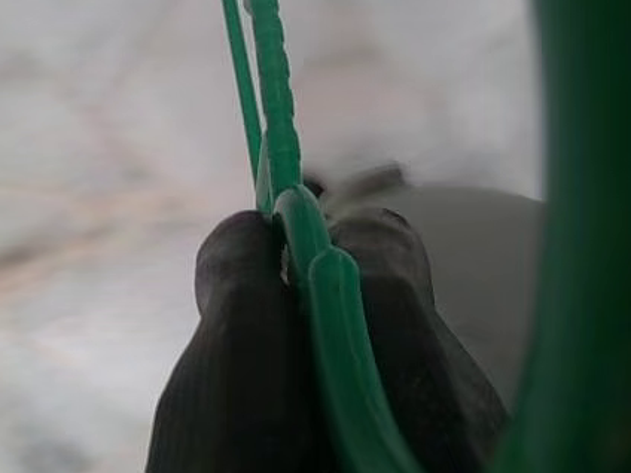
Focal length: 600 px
Query: What's the depth to the spot at x=322, y=252? Reply in plain English.
Result: The spot at x=322, y=252 sits about 7.5 centimetres away.
Query: How far off is the spot at x=12, y=255 from whoever took this picture? Reply in plain English.
Result: The spot at x=12, y=255 sits about 60.7 centimetres away.
Query: Which is nearer to us in this shot, the spot at x=371, y=216 or the spot at x=405, y=403? Reply in plain English.
Result: The spot at x=405, y=403 is nearer.
Query: how far away is the spot at x=601, y=186 from the camera in this shot
Reply in plain English.
Result: Around 8.0 centimetres.
Query: How distant is the spot at x=405, y=403 from the spot at x=601, y=186? Reply in plain English.
Result: Straight line: 3.9 centimetres.
